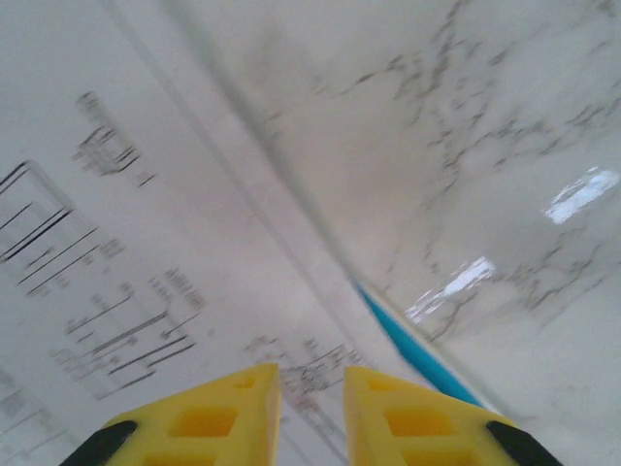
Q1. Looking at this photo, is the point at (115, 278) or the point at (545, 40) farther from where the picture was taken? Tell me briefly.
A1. It's the point at (115, 278).

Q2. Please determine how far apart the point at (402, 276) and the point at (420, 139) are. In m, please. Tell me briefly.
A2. Straight line: 0.043 metres.

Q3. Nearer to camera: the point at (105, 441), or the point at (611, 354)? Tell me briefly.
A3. That would be the point at (105, 441).

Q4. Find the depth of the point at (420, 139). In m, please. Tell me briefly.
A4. Around 0.101 metres.

